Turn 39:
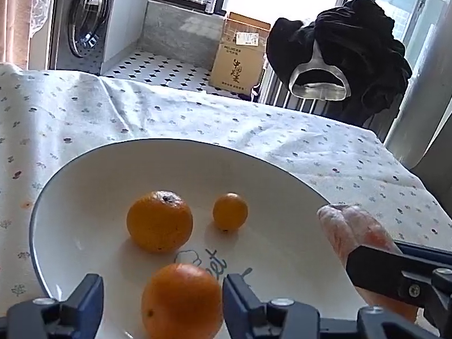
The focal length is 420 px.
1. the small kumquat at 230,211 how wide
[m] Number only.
0.024
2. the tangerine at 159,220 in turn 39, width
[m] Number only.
0.040
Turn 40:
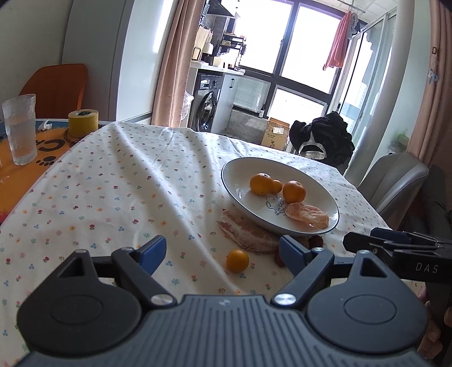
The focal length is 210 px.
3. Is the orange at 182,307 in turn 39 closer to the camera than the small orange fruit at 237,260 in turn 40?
yes
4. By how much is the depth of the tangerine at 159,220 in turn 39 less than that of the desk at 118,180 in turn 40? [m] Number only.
0.055
